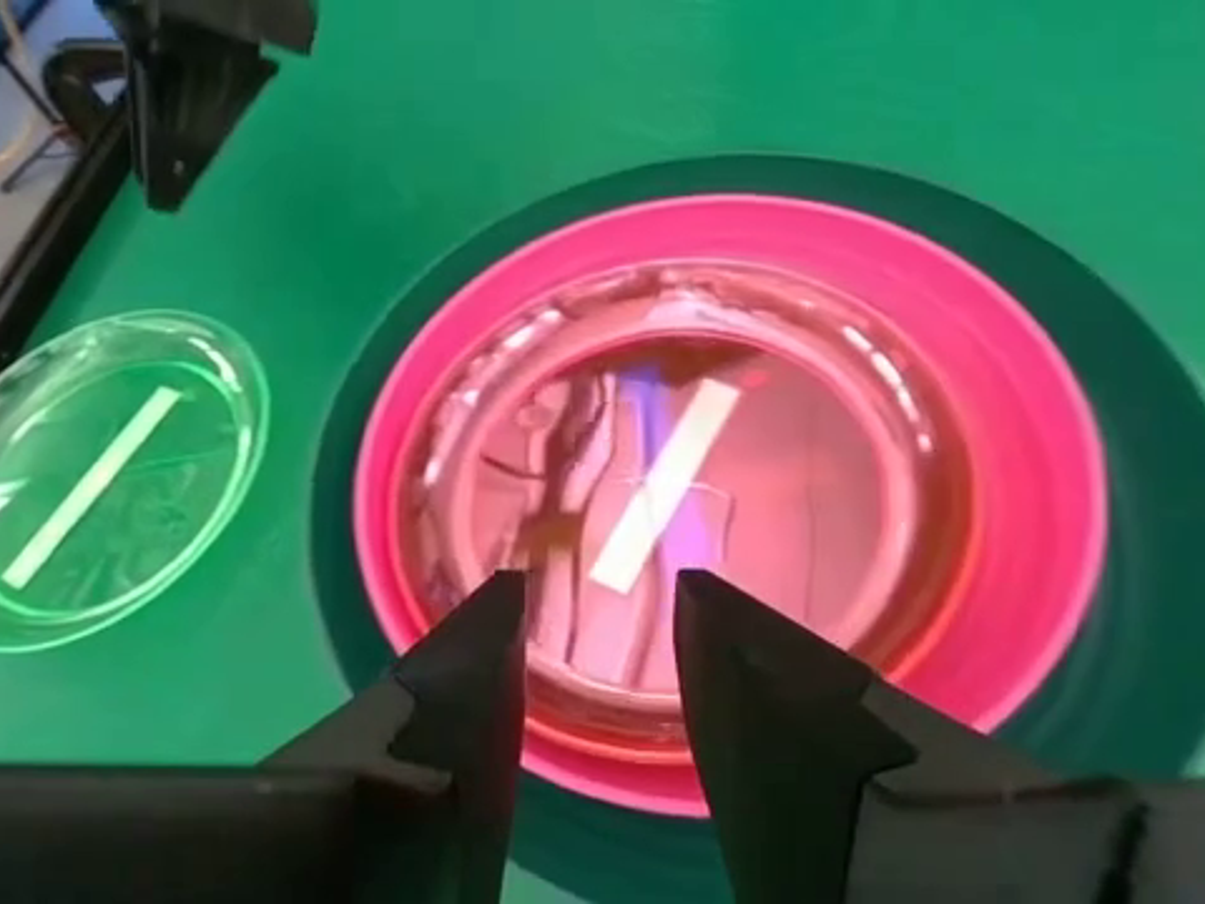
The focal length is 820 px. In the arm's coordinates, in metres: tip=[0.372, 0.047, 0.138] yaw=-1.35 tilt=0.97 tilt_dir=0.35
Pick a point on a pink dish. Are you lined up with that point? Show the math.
Pink dish: at (980, 641)
Spot straight below the gripper: (646, 771)
Error right in the picture ≈ 0.078 m
Error up in the picture ≈ 0.024 m
Picture right, in the arm's axes = (cos(yaw), sin(yaw)) = (cos(-1.35), sin(-1.35)) = (0.219, -0.976)
Picture up, in the arm's axes = (-sin(yaw), cos(yaw)) = (0.976, 0.219)
Move = error right × picture right + error up × picture up = 0.078 × (0.219, -0.976) + 0.024 × (0.976, 0.219) = (0.041, -0.071) m
Target = tip + move = (0.372, 0.047) + (0.041, -0.071) = (0.413, -0.024) m
Length of the move = √(0.041² + (-0.071)²) = 0.082 m
Lined up (within 0.02 m)? 0.082 ≥ 0.02, so no
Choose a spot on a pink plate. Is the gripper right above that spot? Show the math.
Pink plate: at (997, 367)
Spot straight below the gripper: (646, 771)
Error right in the picture ≈ 0.104 m
Error up in the picture ≈ 0.100 m
Picture right, in the arm's axes = (cos(yaw), sin(yaw)) = (cos(-1.35), sin(-1.35)) = (0.219, -0.976)
Picture up, in the arm's axes = (-sin(yaw), cos(yaw)) = (0.976, 0.219)
Move = error right × picture right + error up × picture up = 0.104 × (0.219, -0.976) + 0.100 × (0.976, 0.219) = (0.120, -0.080) m
Target = tip + move = (0.372, 0.047) + (0.120, -0.080) = (0.492, -0.033) m
Length of the move = √(0.120² + (-0.080)²) = 0.144 m
Lined up (within 0.02 m)? 0.144 ≥ 0.02, so no
